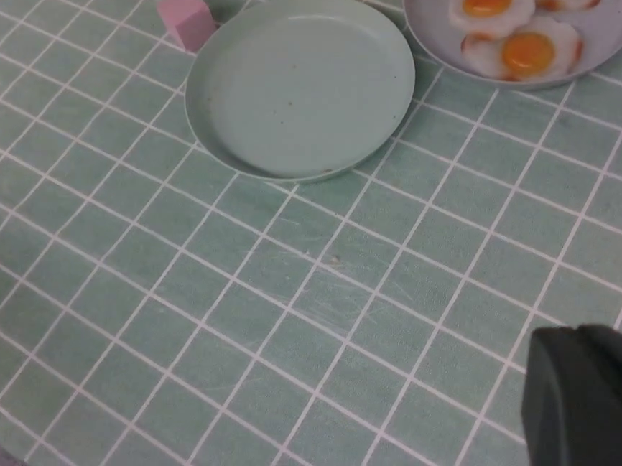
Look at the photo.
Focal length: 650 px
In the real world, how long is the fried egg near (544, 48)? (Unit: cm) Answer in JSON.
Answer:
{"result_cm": 9.2}
